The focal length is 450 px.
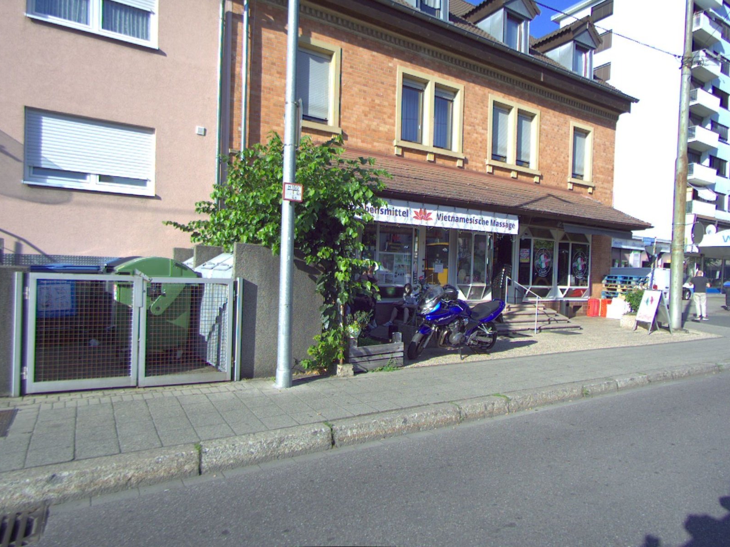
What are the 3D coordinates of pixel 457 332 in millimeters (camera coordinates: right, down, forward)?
(1547, 956, 7608)

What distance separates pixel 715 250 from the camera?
37.3 metres

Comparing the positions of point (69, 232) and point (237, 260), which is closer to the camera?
point (237, 260)

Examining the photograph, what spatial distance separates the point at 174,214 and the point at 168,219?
2.88 ft

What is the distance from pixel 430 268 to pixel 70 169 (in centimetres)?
878

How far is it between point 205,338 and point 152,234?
3.94m

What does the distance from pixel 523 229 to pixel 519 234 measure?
19 cm

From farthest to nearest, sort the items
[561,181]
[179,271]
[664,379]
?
[561,181], [664,379], [179,271]

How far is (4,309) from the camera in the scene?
4.33 metres

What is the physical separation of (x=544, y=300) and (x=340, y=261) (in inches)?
450

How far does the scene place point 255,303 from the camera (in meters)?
5.57

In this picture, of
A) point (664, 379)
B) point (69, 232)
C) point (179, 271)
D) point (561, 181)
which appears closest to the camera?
point (179, 271)

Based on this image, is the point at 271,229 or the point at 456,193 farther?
the point at 456,193

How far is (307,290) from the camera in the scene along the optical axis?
6.08m

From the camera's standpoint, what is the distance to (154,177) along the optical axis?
875cm

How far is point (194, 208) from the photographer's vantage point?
791 centimetres

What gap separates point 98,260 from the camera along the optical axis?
8270mm

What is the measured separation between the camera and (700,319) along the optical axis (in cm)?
1668

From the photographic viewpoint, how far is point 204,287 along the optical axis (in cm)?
612

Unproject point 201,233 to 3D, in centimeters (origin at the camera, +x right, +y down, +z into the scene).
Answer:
(-320, -75, 867)

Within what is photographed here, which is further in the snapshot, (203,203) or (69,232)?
(203,203)

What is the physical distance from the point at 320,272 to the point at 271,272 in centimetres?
74

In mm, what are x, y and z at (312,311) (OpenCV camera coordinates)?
(-724, 495, 6148)
